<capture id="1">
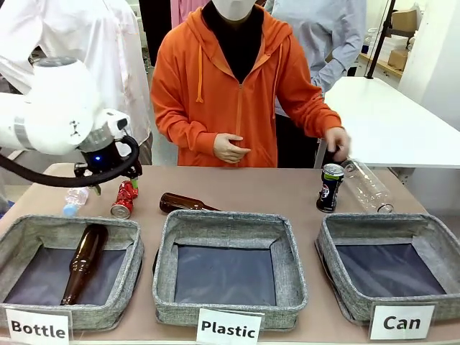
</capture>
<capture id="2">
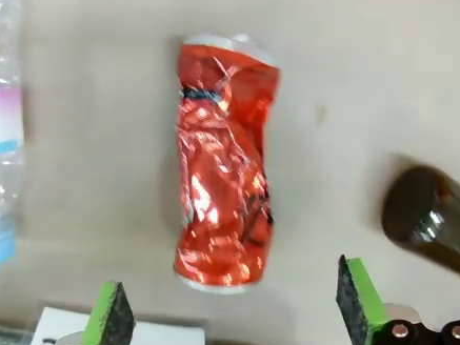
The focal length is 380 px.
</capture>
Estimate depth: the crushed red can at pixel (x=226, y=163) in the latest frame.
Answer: About 18.6 cm from the camera.
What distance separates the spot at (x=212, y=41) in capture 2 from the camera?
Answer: Estimated at 16.8 cm.
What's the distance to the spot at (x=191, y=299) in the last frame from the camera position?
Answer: Around 23.8 cm.
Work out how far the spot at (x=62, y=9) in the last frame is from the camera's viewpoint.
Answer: Its depth is about 19.4 cm.
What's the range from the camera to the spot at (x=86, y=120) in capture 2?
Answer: Somewhere near 20.9 cm.
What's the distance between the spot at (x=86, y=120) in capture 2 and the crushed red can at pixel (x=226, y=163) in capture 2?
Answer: That's roughly 8.8 cm.
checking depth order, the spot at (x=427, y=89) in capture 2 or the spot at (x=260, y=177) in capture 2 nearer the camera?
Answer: The spot at (x=260, y=177) in capture 2 is the nearer one.
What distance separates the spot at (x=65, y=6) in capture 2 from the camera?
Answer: Estimated at 19.4 cm.
